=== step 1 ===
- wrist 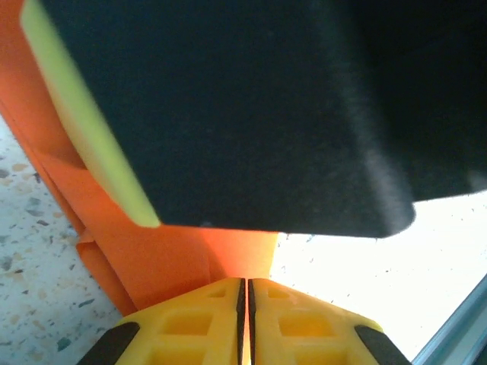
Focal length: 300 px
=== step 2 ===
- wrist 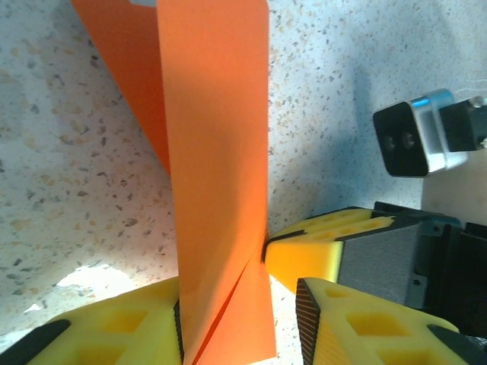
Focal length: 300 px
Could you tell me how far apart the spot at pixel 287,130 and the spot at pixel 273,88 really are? 1.0 in
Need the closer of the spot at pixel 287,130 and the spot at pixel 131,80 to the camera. Should be the spot at pixel 131,80.
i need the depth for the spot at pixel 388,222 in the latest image It's 5.5 in away.
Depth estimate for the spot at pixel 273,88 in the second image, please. It's 5.8 in away.
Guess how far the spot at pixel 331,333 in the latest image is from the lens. Around 2.4 in.
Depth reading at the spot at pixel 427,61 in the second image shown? Looks like 10.9 in.
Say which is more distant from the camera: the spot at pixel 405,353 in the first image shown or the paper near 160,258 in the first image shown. That would be the spot at pixel 405,353 in the first image shown.
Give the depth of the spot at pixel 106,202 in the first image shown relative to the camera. Estimated at 3.0 in.
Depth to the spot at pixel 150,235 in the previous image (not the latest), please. It's about 3.3 in away.
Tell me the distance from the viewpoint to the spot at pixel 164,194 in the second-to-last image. It's 1.7 in away.
